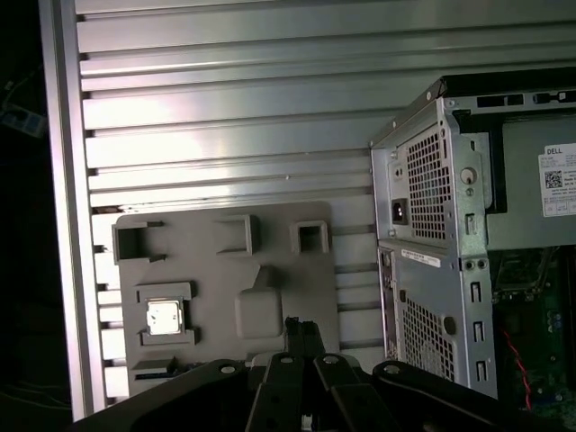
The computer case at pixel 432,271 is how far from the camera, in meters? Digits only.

0.232

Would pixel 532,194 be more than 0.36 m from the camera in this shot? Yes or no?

no

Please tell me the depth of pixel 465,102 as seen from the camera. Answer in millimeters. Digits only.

200

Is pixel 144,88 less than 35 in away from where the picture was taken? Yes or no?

yes

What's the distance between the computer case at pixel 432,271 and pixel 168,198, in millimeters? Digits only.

262

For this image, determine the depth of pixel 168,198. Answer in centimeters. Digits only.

36.8

